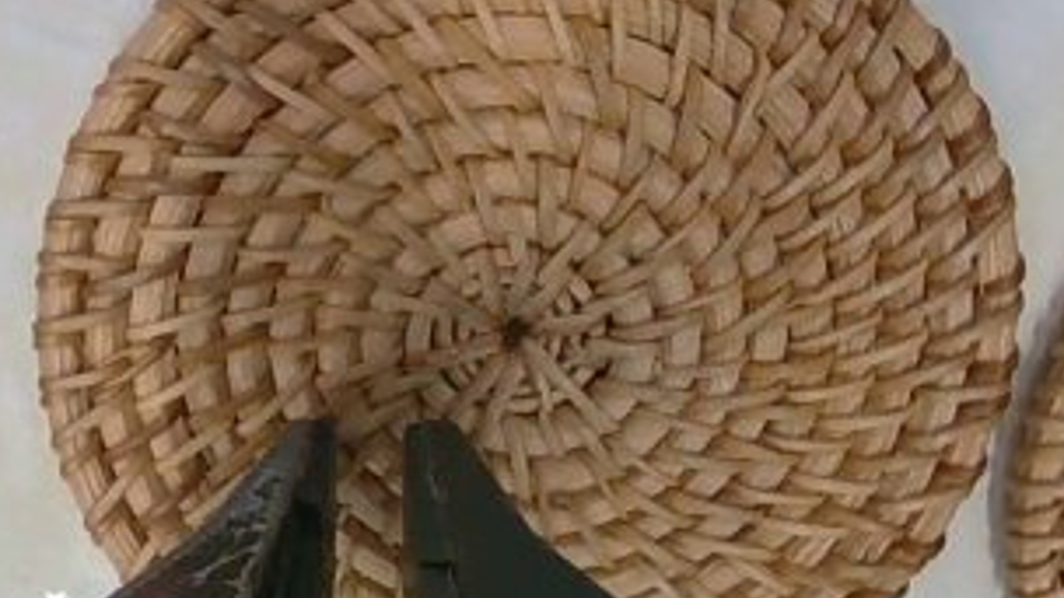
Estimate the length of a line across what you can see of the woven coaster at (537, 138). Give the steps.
Actual size ≈ 10.5 cm
Opposite edges: (40, 358), (1008, 185)
Apparent size = sqrt((1008 - 40)^2 + (358 - 185)^2) = 983 px
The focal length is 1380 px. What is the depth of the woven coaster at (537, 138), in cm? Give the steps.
Distance = focal length * actual size / apparent size = 1380 * 10.5 / 983 = 14.7 cm
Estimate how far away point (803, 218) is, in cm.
14.4
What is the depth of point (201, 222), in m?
0.143
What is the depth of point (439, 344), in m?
0.146
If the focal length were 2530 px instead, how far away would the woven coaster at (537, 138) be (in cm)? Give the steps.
Distance = focal length * actual size / apparent size = 2530 * 10.5 / 983 = 27.0 cm
